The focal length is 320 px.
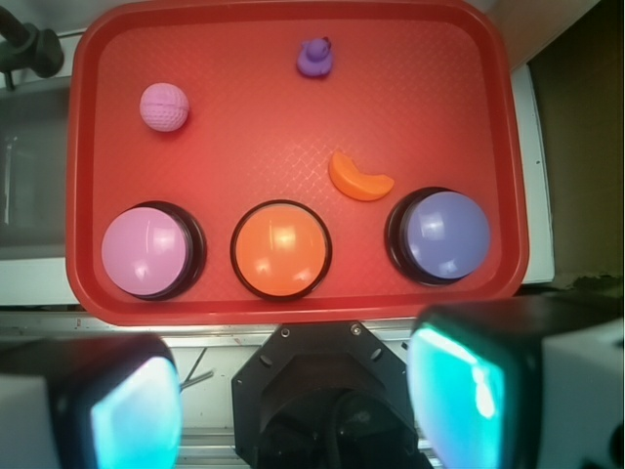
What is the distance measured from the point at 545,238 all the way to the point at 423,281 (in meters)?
0.141

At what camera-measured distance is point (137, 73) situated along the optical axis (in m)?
0.295

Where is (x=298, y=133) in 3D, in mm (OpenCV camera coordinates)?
(1, -97, 295)

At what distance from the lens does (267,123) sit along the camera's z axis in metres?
0.294

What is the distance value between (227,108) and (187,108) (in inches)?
1.39

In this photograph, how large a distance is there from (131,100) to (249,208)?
0.153m

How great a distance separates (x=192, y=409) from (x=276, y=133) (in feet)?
0.852

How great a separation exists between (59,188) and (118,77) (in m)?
0.119

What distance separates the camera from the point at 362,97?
0.980ft

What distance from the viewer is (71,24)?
0.302 m

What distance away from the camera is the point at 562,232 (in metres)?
0.291

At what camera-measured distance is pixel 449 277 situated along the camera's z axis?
0.847ft

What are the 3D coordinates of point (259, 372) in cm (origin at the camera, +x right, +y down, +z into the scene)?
(-3.1, 11.1, 26.5)

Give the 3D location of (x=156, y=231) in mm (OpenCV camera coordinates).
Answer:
(-111, -6, 253)

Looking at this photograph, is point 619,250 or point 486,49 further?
point 486,49

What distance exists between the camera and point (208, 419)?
0.917ft

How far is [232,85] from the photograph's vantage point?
29.6cm

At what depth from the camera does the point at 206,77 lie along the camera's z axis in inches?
11.66

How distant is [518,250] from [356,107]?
0.196 m
